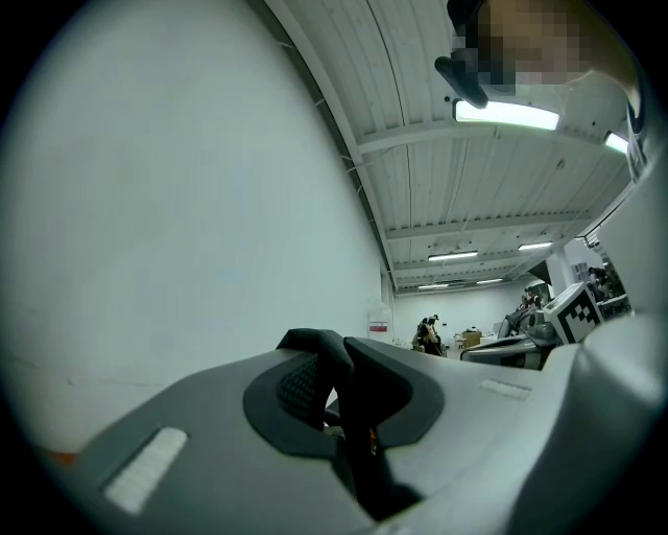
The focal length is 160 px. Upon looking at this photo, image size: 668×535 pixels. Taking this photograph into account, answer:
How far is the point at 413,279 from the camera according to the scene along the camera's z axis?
4.82 m

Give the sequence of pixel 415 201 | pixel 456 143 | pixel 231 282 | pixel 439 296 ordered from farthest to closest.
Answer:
pixel 439 296 > pixel 415 201 > pixel 456 143 > pixel 231 282

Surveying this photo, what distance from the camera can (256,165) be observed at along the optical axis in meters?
0.47

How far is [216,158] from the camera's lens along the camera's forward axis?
0.33m

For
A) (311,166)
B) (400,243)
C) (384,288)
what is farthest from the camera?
(384,288)

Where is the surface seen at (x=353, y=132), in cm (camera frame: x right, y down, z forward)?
(16.9, -133.4, 129.2)

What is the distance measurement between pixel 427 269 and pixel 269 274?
467.8 centimetres

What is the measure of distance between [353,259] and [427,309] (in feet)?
15.99

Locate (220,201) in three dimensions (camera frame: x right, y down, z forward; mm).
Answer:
(-309, -173, 349)

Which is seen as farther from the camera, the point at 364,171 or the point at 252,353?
the point at 364,171

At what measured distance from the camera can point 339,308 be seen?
994 mm

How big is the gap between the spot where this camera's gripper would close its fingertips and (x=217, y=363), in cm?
37.8

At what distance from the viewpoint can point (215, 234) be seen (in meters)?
0.33

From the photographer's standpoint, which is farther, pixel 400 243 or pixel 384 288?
pixel 384 288

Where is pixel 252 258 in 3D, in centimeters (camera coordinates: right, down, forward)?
(-25.0, -2.1, 43.5)

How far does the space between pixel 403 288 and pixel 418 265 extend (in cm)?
142.3

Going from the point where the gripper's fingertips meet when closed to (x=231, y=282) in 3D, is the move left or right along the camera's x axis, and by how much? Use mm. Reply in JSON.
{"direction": "left", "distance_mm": 281}

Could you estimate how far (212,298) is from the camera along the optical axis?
1.019ft

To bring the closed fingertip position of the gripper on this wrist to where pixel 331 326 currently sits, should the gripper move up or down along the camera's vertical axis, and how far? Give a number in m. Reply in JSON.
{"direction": "down", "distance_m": 0.289}

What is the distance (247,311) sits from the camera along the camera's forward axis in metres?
0.40

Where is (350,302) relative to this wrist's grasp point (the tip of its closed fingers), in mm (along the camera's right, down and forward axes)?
(99, 230, 1085)

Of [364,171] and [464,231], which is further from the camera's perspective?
[464,231]

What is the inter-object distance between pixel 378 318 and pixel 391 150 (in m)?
1.82

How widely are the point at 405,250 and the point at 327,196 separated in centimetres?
299.1

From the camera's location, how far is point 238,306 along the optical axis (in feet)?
1.22

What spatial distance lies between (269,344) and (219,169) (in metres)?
0.54

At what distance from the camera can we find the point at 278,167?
1.887 ft
